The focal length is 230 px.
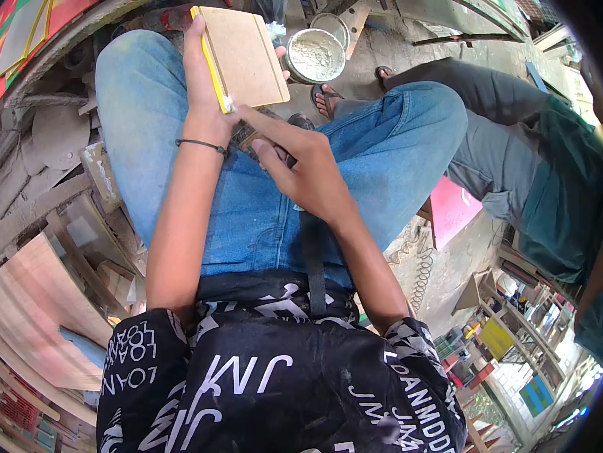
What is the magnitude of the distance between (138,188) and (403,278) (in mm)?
1575

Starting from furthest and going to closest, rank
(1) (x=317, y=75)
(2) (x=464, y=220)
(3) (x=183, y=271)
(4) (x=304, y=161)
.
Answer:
(2) (x=464, y=220) → (1) (x=317, y=75) → (3) (x=183, y=271) → (4) (x=304, y=161)

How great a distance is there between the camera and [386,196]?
296mm

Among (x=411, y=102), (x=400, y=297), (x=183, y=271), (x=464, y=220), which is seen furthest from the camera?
(x=464, y=220)

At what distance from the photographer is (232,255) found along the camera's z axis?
0.303 meters

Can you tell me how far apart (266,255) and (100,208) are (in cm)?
52.8

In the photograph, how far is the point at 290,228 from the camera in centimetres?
30.1

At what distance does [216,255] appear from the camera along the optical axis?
0.292m

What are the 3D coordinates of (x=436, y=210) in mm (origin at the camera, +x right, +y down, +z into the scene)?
(373, -45, 562)

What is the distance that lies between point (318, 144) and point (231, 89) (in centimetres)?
10.3

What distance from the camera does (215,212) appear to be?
273 millimetres

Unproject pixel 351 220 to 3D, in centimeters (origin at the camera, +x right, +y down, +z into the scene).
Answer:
(5.4, -0.6, 24.9)

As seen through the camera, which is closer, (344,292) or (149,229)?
(149,229)

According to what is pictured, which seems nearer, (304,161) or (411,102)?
(304,161)

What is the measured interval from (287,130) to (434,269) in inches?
68.38

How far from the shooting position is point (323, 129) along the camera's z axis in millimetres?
458

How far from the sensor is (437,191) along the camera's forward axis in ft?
1.759

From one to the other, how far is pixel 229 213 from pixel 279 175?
9.8 centimetres

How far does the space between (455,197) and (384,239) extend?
0.418 m

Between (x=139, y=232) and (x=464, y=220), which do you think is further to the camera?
(x=464, y=220)

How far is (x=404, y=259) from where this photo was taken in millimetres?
1351

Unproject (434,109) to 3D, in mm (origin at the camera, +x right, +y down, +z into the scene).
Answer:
(187, -159, 252)

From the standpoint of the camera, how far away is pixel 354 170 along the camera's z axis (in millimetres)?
302
